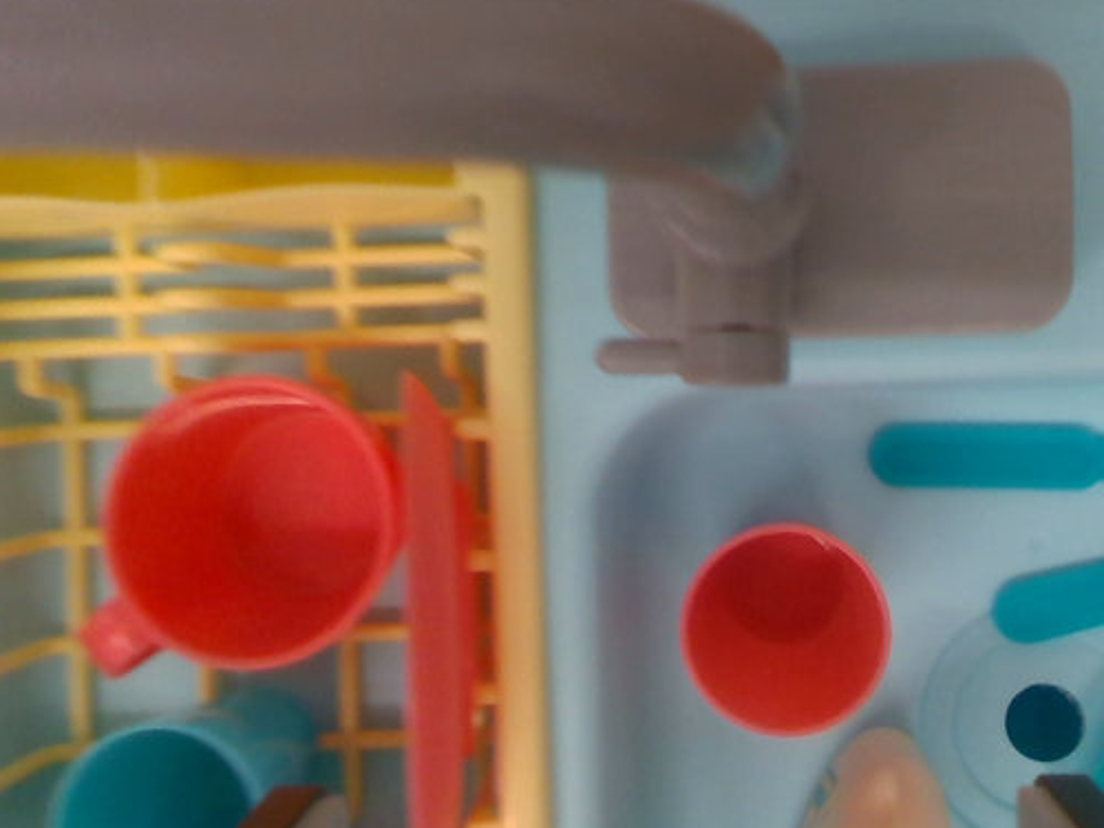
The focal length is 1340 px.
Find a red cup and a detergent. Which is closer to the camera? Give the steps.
Red cup: at (787, 628), depth ≈ 31.4 cm
Detergent: at (875, 807), depth ≈ 27.5 cm
Compare the depths: 27.5 < 31.4
Closer: detergent
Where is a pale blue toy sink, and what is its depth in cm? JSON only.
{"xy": [639, 515], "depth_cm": 29.8}
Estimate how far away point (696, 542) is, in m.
0.312
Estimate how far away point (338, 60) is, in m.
0.100
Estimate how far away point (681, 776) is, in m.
0.314
